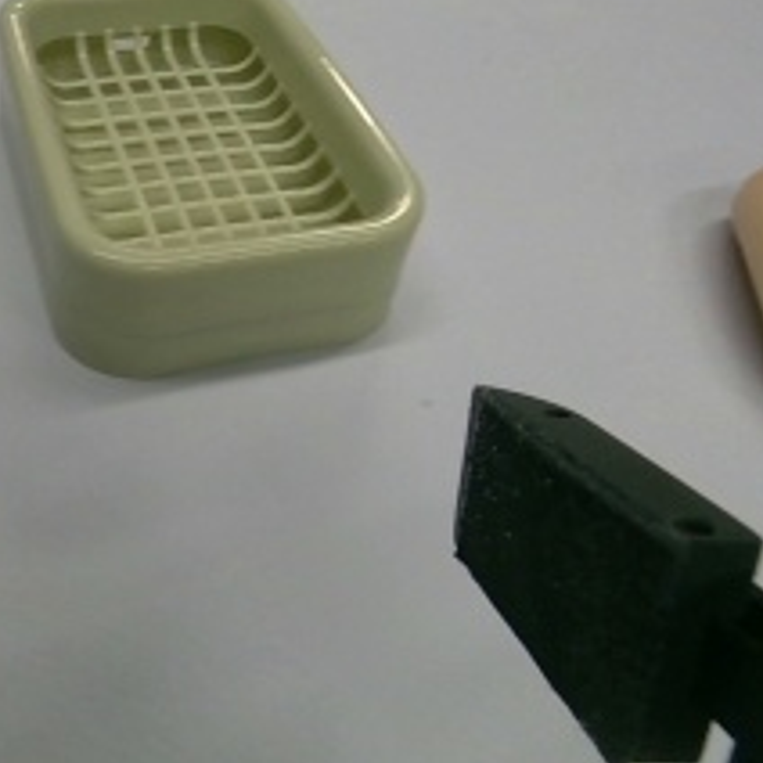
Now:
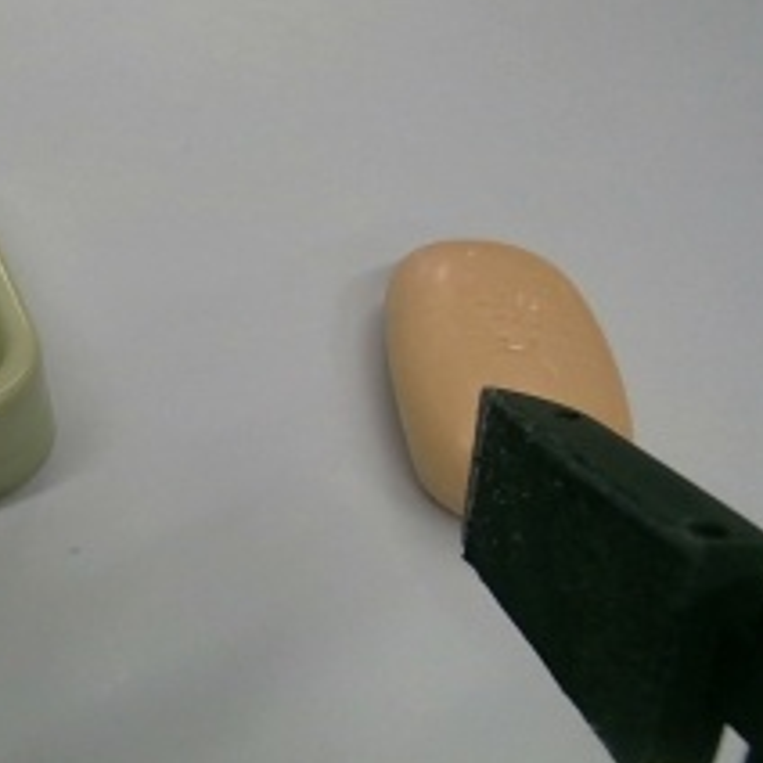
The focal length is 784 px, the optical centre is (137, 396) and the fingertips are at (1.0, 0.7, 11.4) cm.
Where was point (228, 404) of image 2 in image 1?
[564, 294]
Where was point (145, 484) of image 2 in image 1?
[488, 354]
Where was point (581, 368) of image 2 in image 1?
out of view
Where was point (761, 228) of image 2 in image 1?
out of view
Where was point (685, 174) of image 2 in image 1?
out of view
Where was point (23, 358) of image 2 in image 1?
[400, 200]
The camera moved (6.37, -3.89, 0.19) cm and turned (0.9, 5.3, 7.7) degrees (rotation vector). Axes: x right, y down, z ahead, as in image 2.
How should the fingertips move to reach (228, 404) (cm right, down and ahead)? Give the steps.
Same point in image 1: (564, 294)
Lens distortion: small
With the camera's turn undone = (564, 294) rotated by (-0.9, -5.3, -7.7) degrees = (458, 262)
Shift in x = 458 - 228 = 230 px
Pixels from centre = 458 - 137 = 321 px
Depth = (focal length · move right - pixels from centre · move ahead) / shift = (784 · 6.37 - 321 · 0.19) / 230 = (4994.08 - 60.99) / 230 = 4933.09 / 230 = 21.4 cm
Right of the camera = (x - centre x) · depth / focal length = (228 - 137) · 21.4 / 784 = 2.5 cm
Down from the camera = (y - centre y) · depth / focal length = (404 - 396) · 21.4 / 784 = 0.2 cm
Offset = (right, down, depth) - fingertips = (2.5, 0.2, 21.4) - (1.0, 0.7, 11.4) = (1.5, -0.5, 10.0) cm
Between the fingers? no
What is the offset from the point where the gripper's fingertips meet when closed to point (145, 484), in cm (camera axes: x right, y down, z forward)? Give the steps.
Same point in image 1: (488, 354)
Lens distortion: small
With the camera's turn undone = (488, 354) rotated by (-0.9, -5.3, -7.7) degrees = (397, 327)
Shift in x = 397 - 145 = 252 px
Pixels from centre = 397 - 137 = 260 px
Depth = (focal length · move right - pixels from centre · move ahead) / shift = (784 · 6.37 - 260 · 0.19) / 252 = (4994.08 - 49.4) / 252 = 4944.68 / 252 = 19.6 cm
Right of the camera = (x - centre x) · depth / focal length = (145 - 137) · 19.6 / 784 = 0.2 cm
Down from the camera = (y - centre y) · depth / focal length = (484 - 396) · 19.6 / 784 = 2.2 cm
Offset = (right, down, depth) - fingertips = (0.2, 2.2, 19.6) - (1.0, 0.7, 11.4) = (-0.8, 1.5, 8.2) cm
Between the fingers? no
